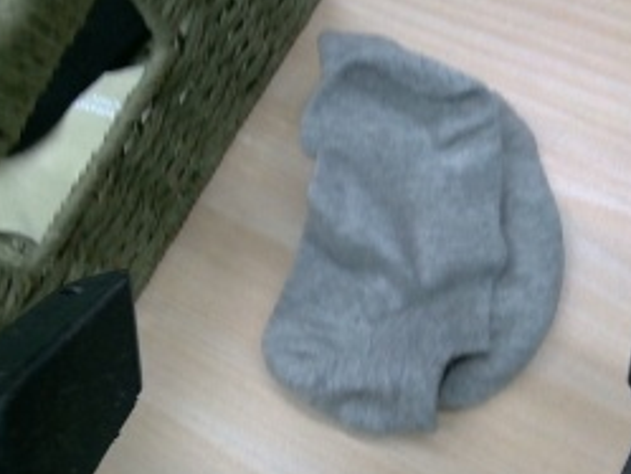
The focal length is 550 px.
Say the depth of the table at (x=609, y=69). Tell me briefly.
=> It's about 0.222 m away.
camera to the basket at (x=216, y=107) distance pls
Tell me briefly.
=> Maybe 0.215 m.
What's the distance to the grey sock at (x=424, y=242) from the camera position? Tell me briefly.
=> Maybe 0.202 m.
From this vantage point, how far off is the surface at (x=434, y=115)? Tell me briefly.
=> Close to 0.215 m.
